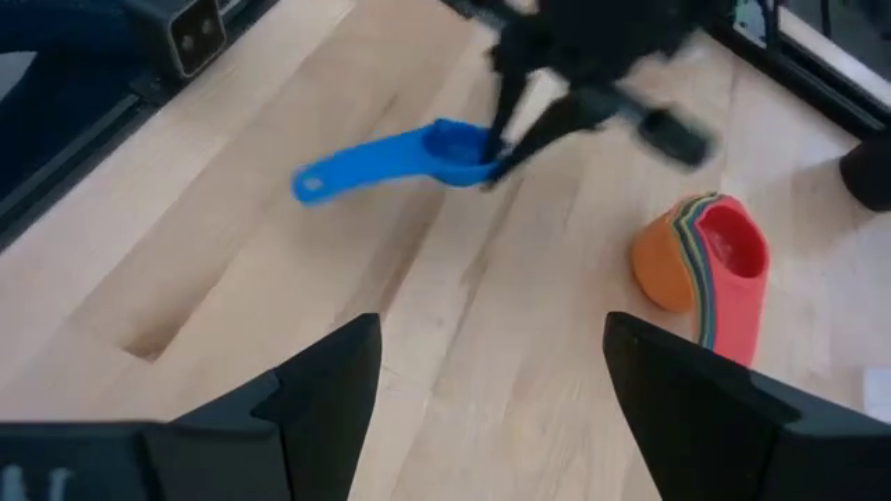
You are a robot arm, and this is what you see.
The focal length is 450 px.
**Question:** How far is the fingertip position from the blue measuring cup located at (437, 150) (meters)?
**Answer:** approx. 0.173 meters

